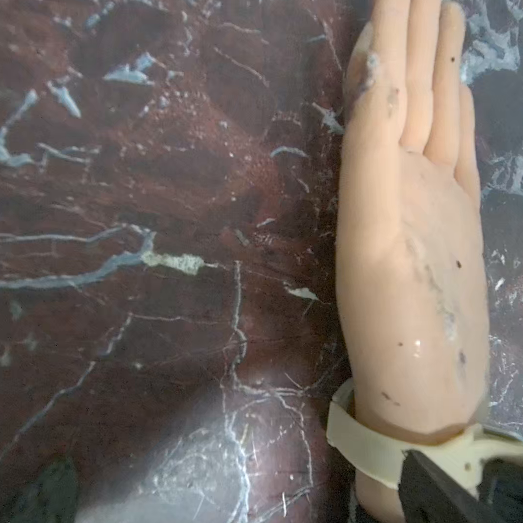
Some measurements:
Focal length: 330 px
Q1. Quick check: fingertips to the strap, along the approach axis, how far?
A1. 1.4 cm.

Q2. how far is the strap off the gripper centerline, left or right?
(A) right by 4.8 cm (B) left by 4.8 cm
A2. A

